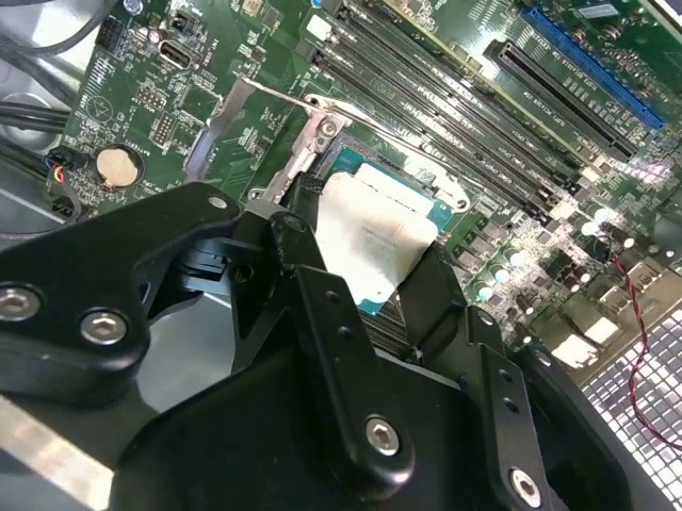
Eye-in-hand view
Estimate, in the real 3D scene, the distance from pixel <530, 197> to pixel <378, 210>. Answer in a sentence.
I get 0.121 m.
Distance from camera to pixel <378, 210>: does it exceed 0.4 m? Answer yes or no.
No
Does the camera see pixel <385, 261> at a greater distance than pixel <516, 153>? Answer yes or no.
No
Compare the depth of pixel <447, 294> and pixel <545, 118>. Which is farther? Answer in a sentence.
I'd go with pixel <545, 118>.
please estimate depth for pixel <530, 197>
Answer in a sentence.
Pixel <530, 197> sits about 0.228 m away.
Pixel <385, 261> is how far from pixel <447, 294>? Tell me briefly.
approx 0.029 m
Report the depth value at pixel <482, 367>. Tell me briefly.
Roughly 0.097 m.
